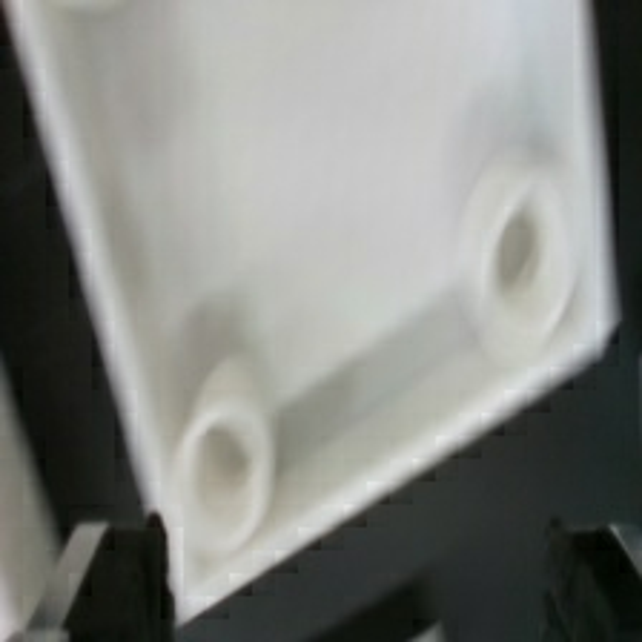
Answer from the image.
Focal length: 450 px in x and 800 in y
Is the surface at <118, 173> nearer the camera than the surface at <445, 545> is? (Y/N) Y
